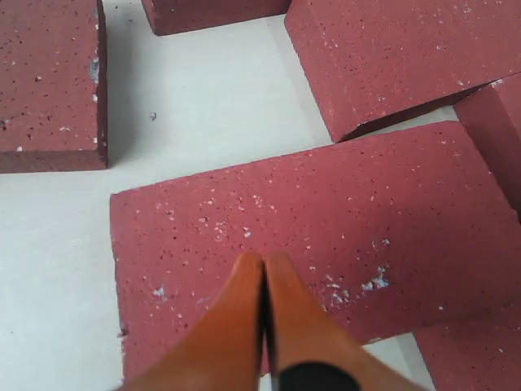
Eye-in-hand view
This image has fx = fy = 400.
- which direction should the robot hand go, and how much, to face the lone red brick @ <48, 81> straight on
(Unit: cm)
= 12.9 to the left, then 4.0 up
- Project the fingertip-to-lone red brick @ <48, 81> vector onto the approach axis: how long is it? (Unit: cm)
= 14.9
